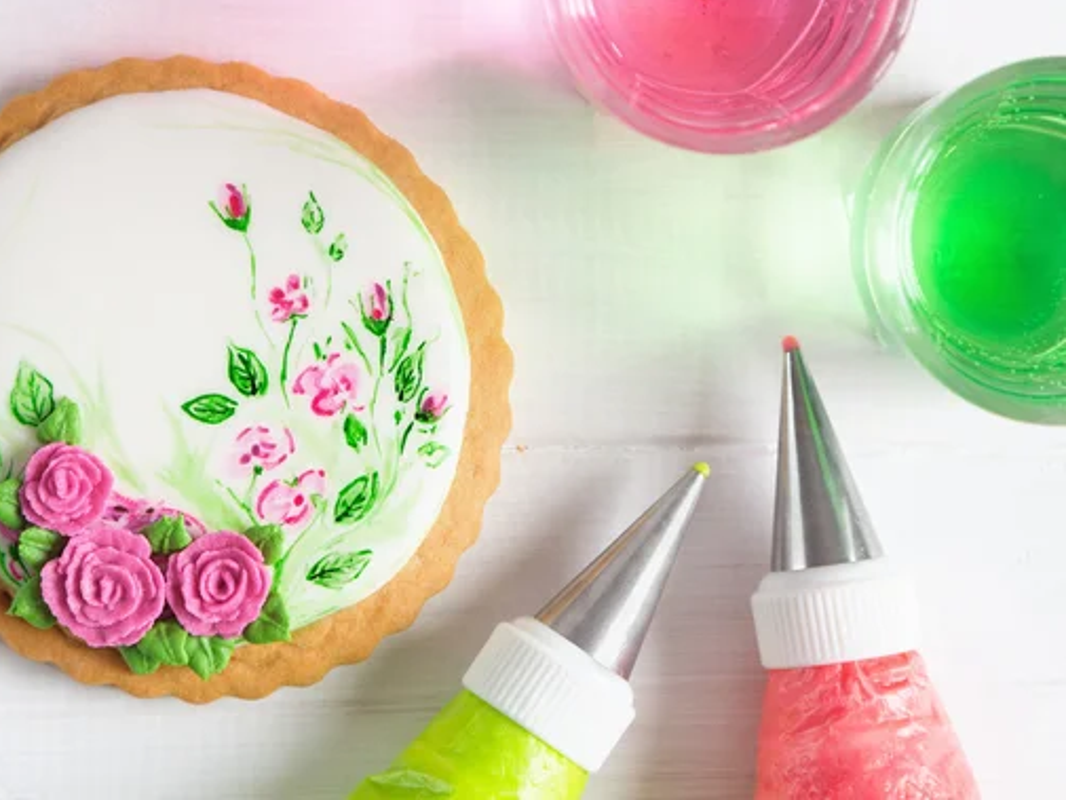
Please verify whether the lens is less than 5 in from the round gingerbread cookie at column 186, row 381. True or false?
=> False
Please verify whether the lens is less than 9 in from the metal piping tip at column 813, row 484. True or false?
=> False
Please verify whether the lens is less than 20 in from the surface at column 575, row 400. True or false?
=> True
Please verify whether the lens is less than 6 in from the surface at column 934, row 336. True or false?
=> False
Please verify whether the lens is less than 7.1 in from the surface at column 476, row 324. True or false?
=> False
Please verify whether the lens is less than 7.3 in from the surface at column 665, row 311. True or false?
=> False
